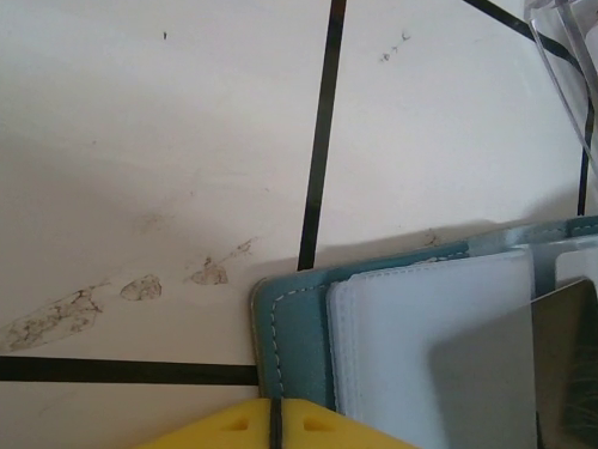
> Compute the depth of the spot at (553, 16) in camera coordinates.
149 mm
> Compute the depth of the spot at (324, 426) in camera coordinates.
77 mm
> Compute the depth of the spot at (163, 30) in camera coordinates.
86 mm
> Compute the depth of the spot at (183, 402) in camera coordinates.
85 mm
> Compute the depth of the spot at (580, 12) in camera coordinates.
144 mm
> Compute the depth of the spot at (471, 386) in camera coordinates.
111 mm
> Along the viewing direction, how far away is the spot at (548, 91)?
148 mm
